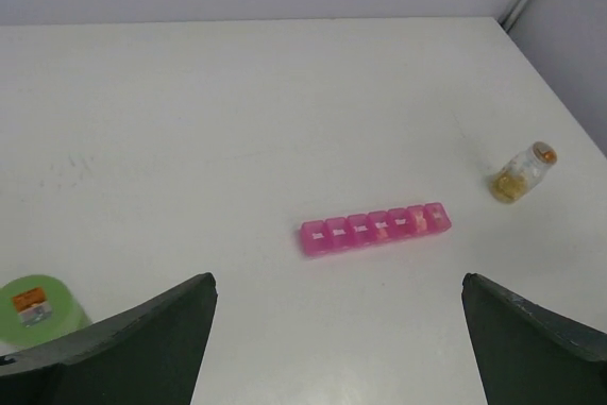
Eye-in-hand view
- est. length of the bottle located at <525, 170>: 10.2 cm
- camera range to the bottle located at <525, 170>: 57.7 cm
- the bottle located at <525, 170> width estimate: 4.9 cm
